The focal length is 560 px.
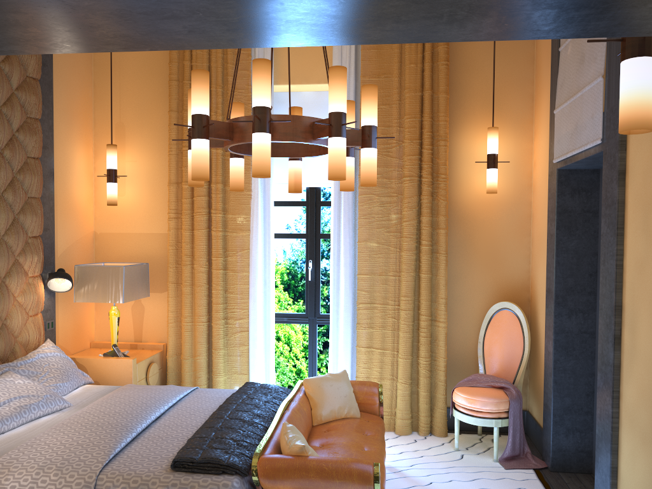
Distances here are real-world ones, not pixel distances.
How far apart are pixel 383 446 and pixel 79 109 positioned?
3791mm

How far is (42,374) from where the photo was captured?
3.90m

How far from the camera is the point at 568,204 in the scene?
3967 mm

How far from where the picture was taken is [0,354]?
151 inches

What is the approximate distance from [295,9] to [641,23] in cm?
68

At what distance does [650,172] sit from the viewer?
104 inches

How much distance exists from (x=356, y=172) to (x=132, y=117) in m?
2.11

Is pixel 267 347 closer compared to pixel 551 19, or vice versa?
pixel 551 19

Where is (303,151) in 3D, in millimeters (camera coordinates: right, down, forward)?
(-134, -618, 3339)

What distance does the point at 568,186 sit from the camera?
3959 millimetres

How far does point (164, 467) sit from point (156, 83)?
3.56 m

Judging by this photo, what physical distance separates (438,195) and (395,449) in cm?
207

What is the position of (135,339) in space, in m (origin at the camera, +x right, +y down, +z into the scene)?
(-1.75, 0.76, 5.20)

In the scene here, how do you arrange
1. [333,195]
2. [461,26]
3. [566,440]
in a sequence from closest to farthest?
[461,26] → [566,440] → [333,195]

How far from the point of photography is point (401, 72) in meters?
4.70

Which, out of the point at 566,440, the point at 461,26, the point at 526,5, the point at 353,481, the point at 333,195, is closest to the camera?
the point at 526,5

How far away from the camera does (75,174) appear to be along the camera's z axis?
16.0ft

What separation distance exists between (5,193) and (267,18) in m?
3.47

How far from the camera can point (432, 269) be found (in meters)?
4.75

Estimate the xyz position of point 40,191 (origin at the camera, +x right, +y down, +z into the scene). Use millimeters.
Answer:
(-2152, -485, 4255)

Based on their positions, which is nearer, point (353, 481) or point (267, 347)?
point (353, 481)

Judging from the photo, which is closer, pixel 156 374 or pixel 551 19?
pixel 551 19

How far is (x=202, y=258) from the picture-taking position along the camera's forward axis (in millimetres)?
4873
